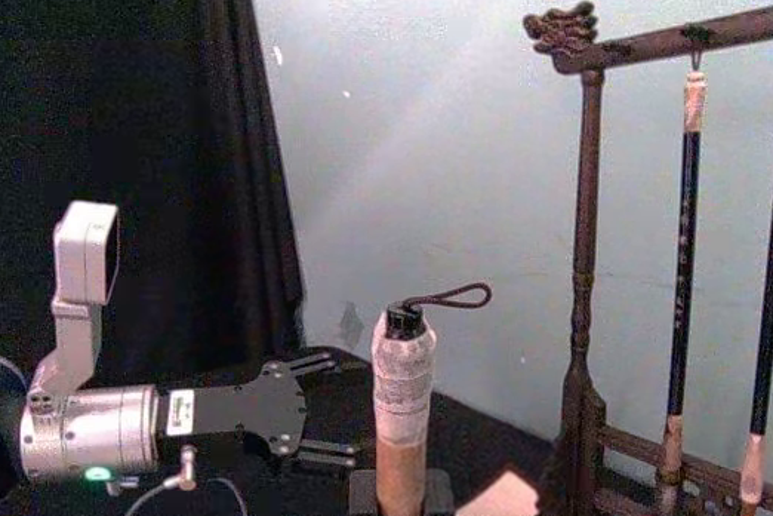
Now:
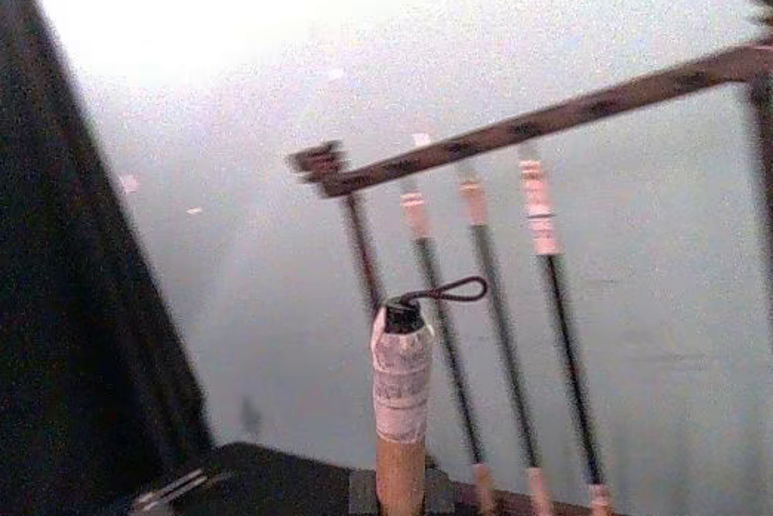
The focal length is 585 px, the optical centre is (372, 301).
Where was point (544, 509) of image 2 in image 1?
[750, 485]
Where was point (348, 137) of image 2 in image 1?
hidden
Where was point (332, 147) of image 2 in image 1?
[591, 8]
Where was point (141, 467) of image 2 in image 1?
[229, 349]
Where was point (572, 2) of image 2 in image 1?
out of view
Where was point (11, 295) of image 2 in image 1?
[143, 148]
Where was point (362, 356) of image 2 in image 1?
[503, 282]
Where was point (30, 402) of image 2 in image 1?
[141, 259]
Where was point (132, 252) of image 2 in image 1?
[266, 131]
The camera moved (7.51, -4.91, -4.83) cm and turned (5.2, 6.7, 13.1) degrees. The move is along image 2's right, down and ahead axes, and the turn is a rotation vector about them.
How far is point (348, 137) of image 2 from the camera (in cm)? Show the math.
Match in image 1: hidden, so can't triangulate
Depth ≈ 56.7 cm
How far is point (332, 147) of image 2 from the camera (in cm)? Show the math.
Match in image 1: (591, 8)
Lens distortion: small
Corrected for the turn = (591, 8) rotated by (-5.2, -6.7, -13.1) degrees = (449, 48)
Parallax in x = 449 − 332 = 117 px
Pixels from centre = 449 − 372 = 77 px
Depth = (focal length × move right − pixels from centre × move ahead) ÷ parallax = (585 × 7.51 − 77 × (-4.83)) ÷ 117 = (4393.35 − (-371.91)) ÷ 117 = 4765.26 ÷ 117 = 40.7 cm
